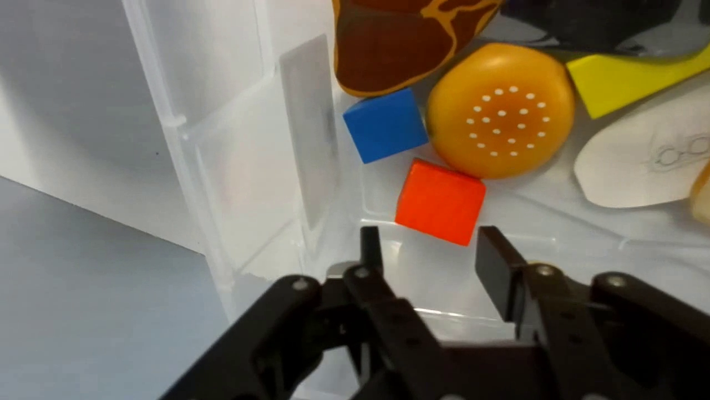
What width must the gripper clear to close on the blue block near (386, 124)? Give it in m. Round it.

0.04

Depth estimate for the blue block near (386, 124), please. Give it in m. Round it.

0.21

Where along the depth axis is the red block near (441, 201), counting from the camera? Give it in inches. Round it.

9

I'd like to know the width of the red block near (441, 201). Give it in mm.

45

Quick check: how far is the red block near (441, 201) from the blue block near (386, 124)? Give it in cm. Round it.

5

